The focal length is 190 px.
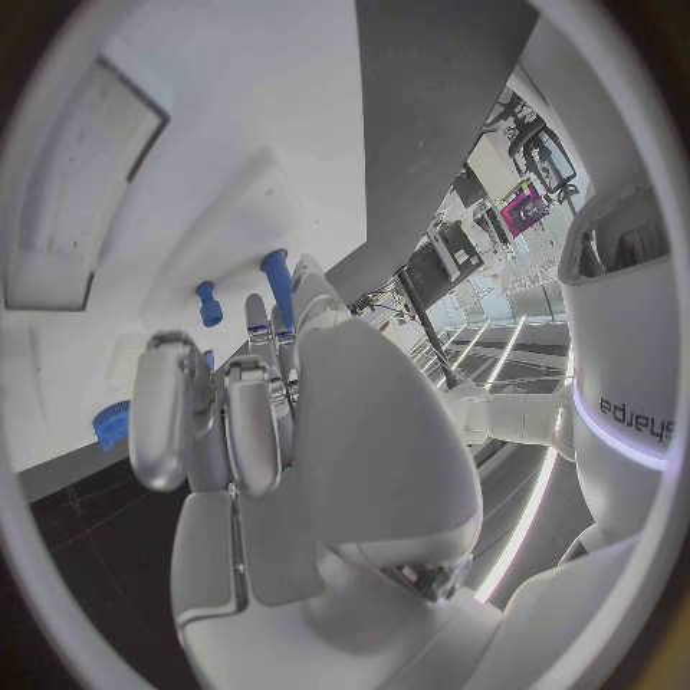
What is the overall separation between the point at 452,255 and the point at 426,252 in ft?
0.59

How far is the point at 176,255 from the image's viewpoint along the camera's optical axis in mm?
71

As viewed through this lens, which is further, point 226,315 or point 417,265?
point 417,265

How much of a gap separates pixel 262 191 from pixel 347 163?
0.181 feet

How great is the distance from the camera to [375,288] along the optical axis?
0.59 metres

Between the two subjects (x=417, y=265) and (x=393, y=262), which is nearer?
(x=393, y=262)

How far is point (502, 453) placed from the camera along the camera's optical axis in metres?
2.52

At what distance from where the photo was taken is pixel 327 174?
0.327ft

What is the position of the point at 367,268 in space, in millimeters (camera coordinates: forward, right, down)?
(342, 52, -112)

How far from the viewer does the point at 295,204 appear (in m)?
0.10

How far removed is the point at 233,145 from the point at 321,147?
0.05m

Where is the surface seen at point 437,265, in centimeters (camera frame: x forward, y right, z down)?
(117.0, 66.8, -42.9)

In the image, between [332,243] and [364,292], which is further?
[364,292]

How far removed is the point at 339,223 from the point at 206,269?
0.11 metres

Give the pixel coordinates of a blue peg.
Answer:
[276, 288]

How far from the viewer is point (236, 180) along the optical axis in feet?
0.22

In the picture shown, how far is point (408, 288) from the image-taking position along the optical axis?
564mm

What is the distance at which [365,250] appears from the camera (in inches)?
10.26
